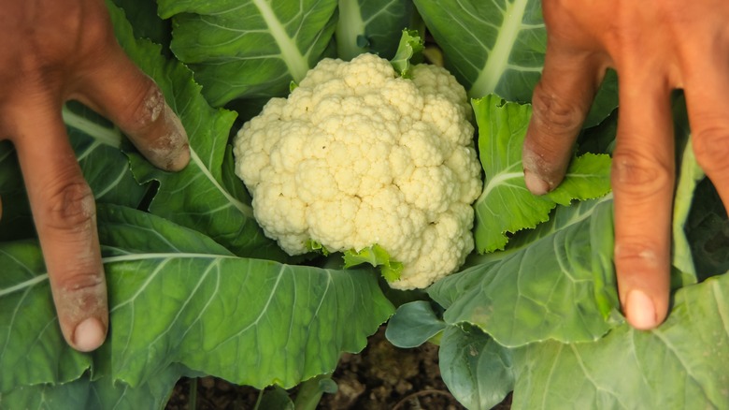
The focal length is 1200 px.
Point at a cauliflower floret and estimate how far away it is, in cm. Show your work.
Position in the image: (366, 165)
Edges: (239, 131), (477, 195)
Span in the image = √((477 - 239)² + (195 - 131)²) = 246 px
Physical span ≈ 9.0 cm
Depth = focal length × physical span / span in the image = 1200 × 9.0 / 246 = 43.9 cm
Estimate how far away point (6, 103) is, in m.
0.367
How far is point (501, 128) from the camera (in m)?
0.423
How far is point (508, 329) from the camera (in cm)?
36.0
